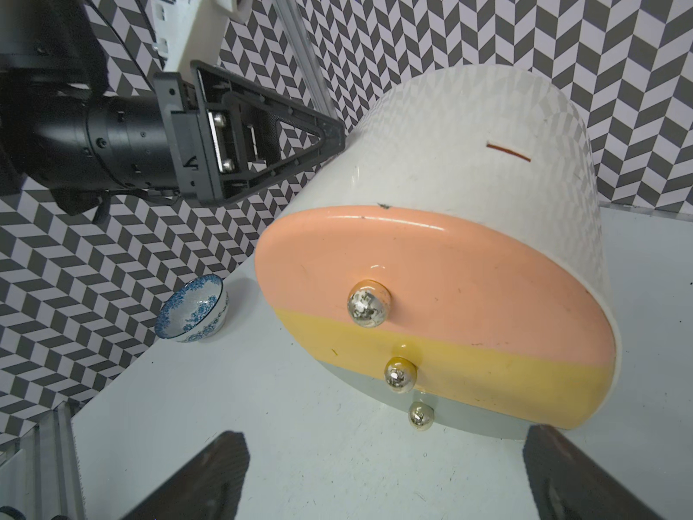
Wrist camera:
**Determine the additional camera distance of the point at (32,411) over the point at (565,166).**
36.2 cm

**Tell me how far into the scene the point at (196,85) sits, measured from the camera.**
16.1 cm

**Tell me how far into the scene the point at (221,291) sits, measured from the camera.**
48.2 cm

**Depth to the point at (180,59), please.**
16.2 cm

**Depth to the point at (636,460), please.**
22.0 cm

